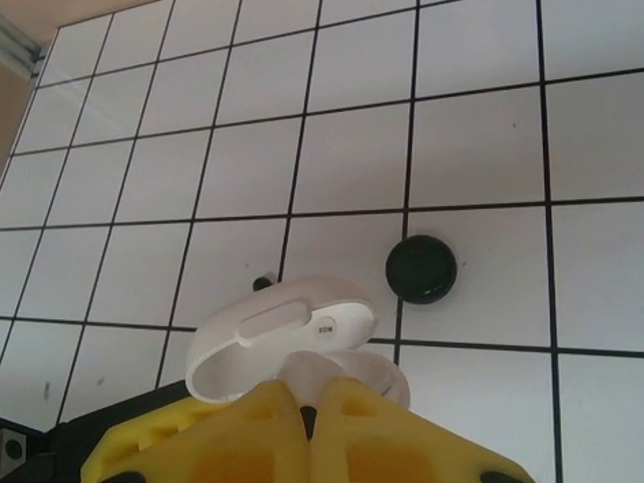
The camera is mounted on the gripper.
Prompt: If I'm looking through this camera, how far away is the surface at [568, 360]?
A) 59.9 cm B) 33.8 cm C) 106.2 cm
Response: B

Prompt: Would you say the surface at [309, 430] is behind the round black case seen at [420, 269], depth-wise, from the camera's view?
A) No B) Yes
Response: A

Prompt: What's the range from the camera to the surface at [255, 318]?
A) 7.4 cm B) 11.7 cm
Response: B

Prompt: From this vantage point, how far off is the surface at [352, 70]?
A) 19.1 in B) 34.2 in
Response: A

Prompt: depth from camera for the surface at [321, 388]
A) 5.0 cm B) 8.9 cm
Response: B

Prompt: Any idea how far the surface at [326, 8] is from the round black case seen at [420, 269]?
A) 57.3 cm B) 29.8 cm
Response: B

